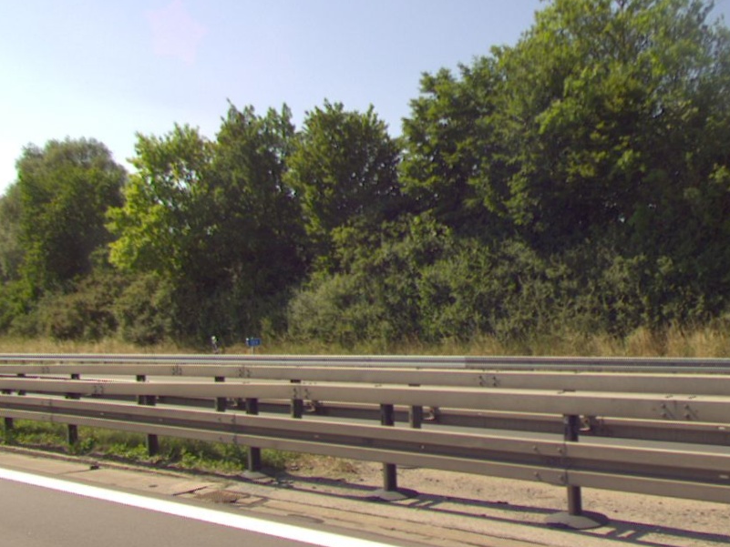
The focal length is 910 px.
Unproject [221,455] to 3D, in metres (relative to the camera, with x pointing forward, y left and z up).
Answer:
(10.56, 1.64, -2.05)

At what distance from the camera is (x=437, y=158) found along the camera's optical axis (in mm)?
32672

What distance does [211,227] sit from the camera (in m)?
42.1

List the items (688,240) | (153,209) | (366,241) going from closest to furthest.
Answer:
(688,240), (366,241), (153,209)

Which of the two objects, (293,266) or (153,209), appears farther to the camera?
(153,209)

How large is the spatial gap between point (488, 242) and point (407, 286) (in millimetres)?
3448

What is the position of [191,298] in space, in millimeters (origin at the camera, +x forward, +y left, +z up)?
(43894, 8149, -1209)

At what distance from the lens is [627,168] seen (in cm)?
2602

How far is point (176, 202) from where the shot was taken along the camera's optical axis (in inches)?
1797

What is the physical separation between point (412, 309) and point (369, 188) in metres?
6.59

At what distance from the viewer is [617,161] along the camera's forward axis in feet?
87.5

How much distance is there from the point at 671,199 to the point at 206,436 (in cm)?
2011

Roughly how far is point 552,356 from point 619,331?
2.07 meters

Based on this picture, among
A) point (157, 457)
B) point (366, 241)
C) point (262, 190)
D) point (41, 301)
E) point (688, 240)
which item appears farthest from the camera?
point (41, 301)

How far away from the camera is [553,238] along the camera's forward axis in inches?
1197

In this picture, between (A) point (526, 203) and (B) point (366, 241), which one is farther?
(B) point (366, 241)

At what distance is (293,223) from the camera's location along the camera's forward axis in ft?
139

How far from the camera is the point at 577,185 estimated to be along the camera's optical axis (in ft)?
92.2

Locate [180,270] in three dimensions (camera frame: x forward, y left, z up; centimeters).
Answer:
(4348, 856, 7)

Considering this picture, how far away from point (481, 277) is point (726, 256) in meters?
8.24

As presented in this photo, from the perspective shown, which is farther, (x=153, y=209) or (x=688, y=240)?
(x=153, y=209)

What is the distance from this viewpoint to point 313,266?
45065 mm

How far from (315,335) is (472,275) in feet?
25.3
